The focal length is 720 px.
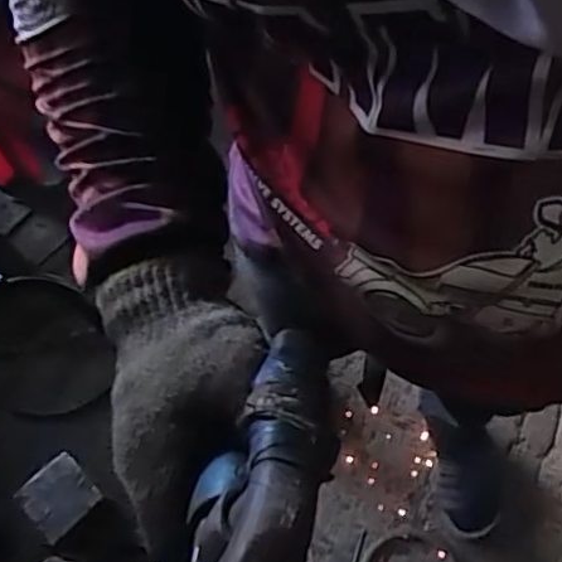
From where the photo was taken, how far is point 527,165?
0.812 ft

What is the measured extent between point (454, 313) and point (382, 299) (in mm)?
32

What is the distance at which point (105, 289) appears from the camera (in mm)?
354

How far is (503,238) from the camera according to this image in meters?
0.262

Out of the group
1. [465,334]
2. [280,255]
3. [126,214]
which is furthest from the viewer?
[280,255]

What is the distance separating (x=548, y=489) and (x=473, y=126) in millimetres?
1097

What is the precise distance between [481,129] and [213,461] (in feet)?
0.574

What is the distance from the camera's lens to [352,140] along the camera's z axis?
0.951 feet

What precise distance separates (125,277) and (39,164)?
3.368 feet

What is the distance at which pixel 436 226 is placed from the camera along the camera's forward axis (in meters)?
0.270

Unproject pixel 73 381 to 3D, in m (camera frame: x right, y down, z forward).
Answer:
(-0.355, 0.170, 1.250)

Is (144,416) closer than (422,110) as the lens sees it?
No

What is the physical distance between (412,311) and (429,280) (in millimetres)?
25

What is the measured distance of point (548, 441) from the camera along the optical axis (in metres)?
1.223

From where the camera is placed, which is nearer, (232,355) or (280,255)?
(232,355)

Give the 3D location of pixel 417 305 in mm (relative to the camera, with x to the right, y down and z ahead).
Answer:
(57, 10, 299)

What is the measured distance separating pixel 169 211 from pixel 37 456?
3.030 feet

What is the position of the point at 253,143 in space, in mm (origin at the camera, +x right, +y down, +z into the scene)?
(-12, -65, 336)

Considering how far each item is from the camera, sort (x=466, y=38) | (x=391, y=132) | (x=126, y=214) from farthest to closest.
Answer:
(x=126, y=214), (x=391, y=132), (x=466, y=38)

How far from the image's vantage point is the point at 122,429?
1.076 feet

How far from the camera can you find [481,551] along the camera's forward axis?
1.171 m

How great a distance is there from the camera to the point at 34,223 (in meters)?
1.337
